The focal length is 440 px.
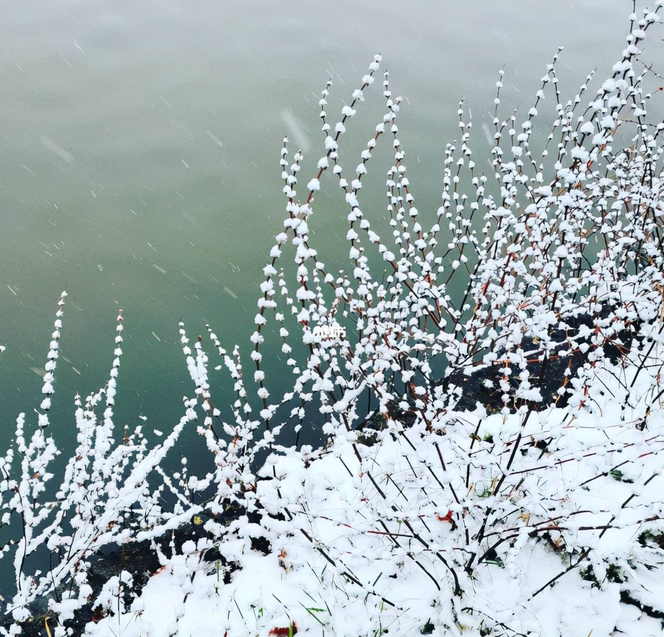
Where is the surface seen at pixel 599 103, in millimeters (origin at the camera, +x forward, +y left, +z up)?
(2309, -1403, 1126)

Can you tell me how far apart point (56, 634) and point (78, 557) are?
0.44 metres

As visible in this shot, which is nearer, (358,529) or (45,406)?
(358,529)

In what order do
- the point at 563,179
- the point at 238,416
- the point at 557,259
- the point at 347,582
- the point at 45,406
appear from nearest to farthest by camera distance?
the point at 563,179 → the point at 347,582 → the point at 45,406 → the point at 557,259 → the point at 238,416

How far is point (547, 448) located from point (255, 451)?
226 cm

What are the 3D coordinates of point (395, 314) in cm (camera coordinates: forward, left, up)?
(521, -75, 4)

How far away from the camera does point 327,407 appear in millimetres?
2623

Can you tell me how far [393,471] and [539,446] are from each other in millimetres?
1146

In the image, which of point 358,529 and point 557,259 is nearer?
point 358,529

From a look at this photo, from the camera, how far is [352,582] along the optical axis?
8.04 feet

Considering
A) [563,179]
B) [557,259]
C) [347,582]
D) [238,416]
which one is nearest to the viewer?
[563,179]

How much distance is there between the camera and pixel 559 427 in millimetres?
2252

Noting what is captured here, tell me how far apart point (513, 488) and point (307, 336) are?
143 centimetres

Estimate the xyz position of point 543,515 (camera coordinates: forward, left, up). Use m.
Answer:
(2.18, -1.05, -0.98)

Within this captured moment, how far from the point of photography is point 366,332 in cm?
383

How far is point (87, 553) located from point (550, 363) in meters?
4.31

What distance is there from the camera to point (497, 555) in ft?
8.25

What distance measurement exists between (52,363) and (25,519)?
198cm

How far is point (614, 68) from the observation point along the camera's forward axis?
7.16 feet

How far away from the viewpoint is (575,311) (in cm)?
416

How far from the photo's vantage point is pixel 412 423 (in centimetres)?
412

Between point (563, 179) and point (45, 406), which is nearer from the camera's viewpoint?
point (563, 179)

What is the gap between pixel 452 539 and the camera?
8.31 feet
